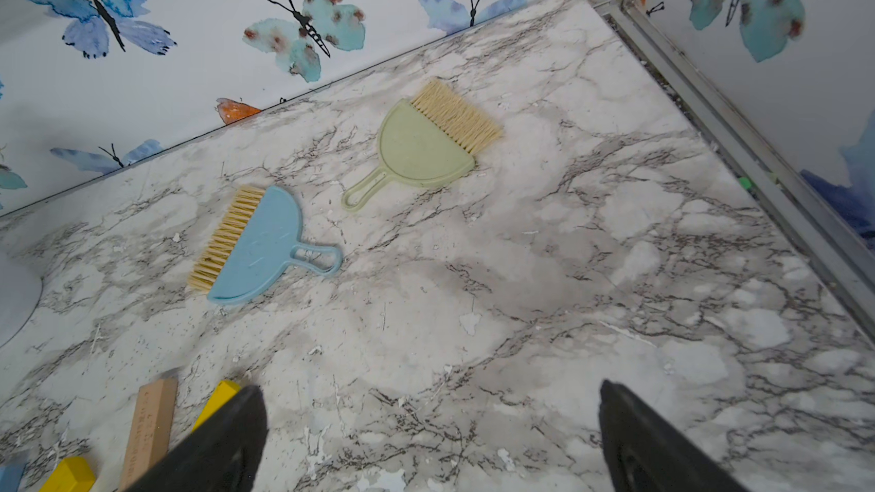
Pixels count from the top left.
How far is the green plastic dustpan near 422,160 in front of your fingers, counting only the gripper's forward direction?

Approximately 25.7 cm

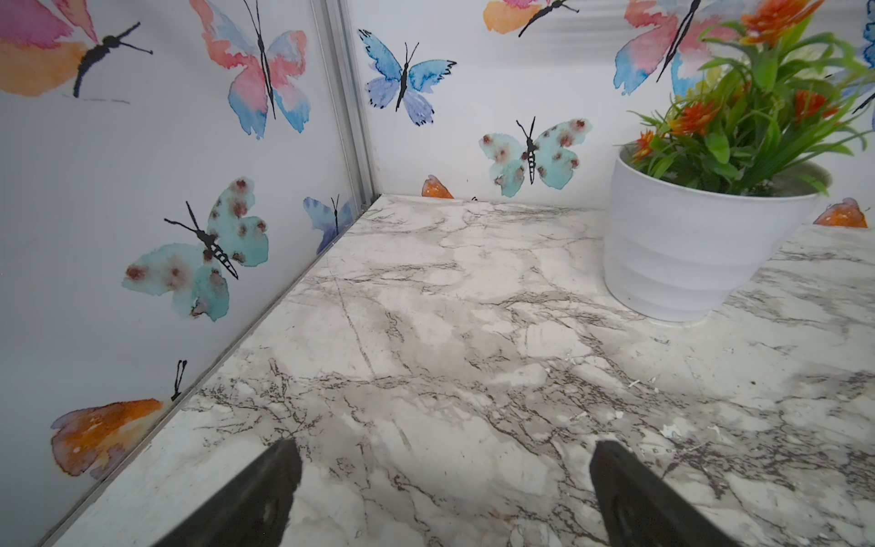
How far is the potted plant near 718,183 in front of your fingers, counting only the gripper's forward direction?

Approximately 14.2 cm

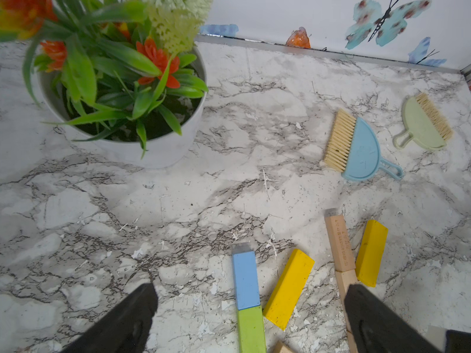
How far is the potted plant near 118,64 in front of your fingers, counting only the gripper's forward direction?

Approximately 6.5 cm

